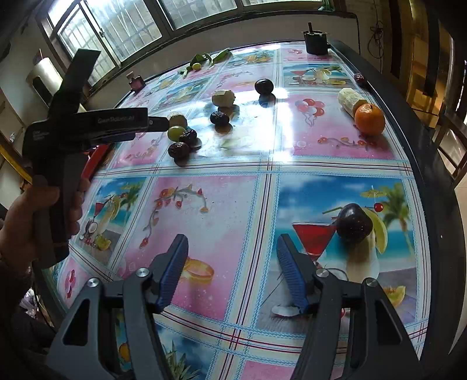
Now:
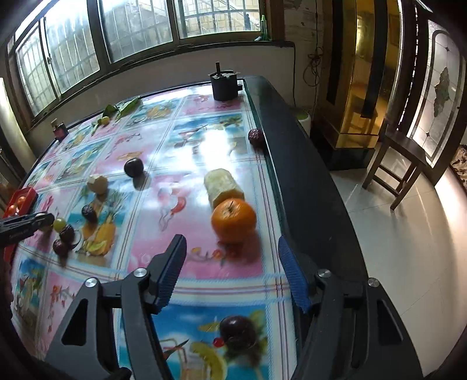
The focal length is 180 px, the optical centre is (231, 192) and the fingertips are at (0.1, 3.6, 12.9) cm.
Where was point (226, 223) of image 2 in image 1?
[370, 116]
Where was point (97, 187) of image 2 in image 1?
[227, 99]
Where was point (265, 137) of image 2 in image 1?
[366, 80]
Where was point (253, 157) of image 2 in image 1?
[362, 91]
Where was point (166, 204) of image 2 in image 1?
[306, 110]
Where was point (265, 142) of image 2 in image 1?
[368, 83]
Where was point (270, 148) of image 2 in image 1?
[373, 87]
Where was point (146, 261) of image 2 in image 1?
[302, 145]
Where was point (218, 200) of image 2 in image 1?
[357, 105]
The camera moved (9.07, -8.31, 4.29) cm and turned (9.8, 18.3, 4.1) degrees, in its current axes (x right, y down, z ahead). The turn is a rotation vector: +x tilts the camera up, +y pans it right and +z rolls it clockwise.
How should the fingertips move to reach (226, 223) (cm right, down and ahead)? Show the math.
In image 1: (370, 116)
Lens distortion: too large to triangulate
Estimated depth ≈ 13.4 cm
Right of the camera = (x - centre x) · depth / focal length = (226 - 231) · 13.4 / 180 = -0.4 cm
Down from the camera = (y - centre y) · depth / focal length = (223 - 192) · 13.4 / 180 = 2.3 cm
From the fingertips = (right, down, depth) - fingertips = (-0.4, 2.3, 13.4) - (0.1, 3.6, 12.9) = (-0.5, -1.3, 0.5) cm
Would closing now pinch that exact spot? maybe
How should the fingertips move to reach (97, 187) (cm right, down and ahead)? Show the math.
In image 1: (227, 99)
Lens distortion: too large to triangulate
Estimated depth ≈ 19.7 cm
Right of the camera ≈ -18.3 cm
Down from the camera ≈ -0.7 cm
From the fingertips = (right, down, depth) - fingertips = (-18.3, -0.7, 19.7) - (0.1, 3.6, 12.9) = (-18.4, -4.3, 6.8) cm
Would closing now pinch that exact spot? no
